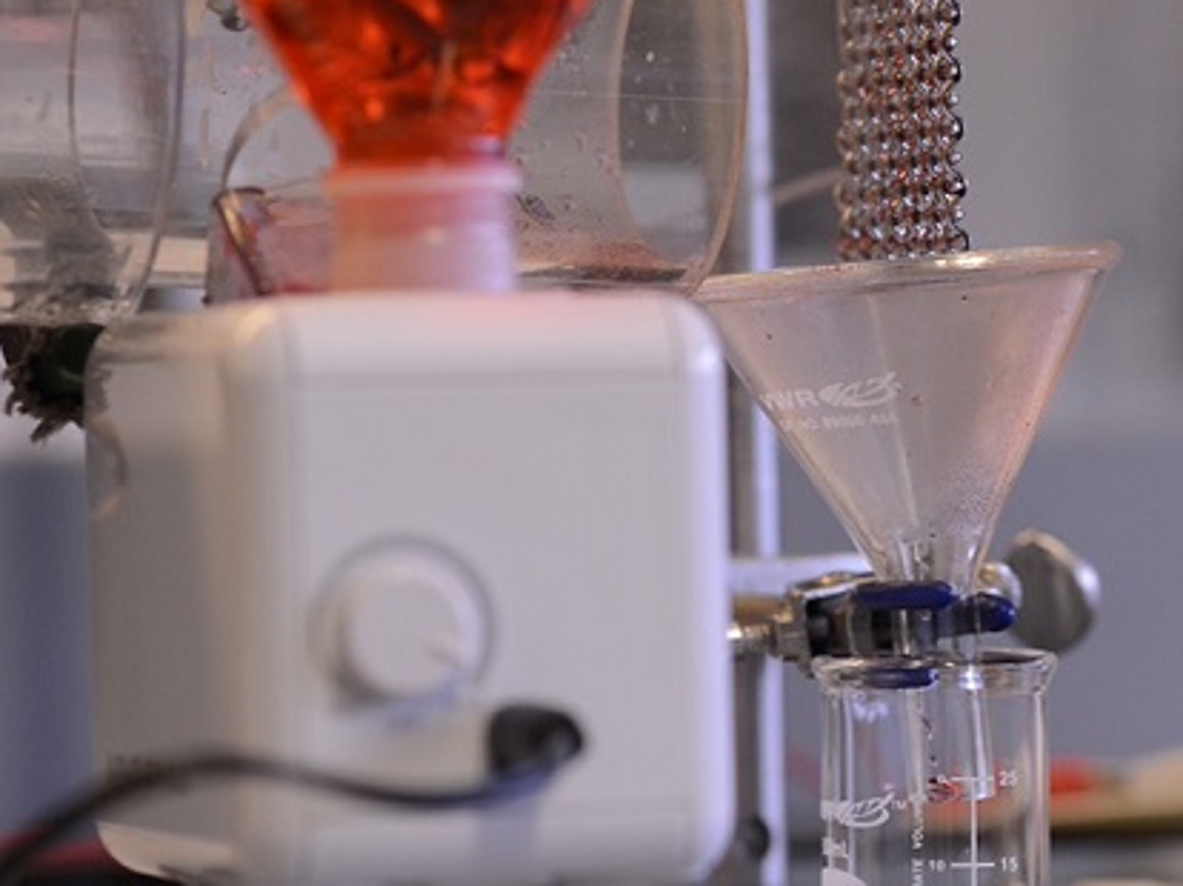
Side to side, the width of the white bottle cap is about 0.023 m.
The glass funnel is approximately 0.050 m in width.
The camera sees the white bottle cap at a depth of 0.574 m.
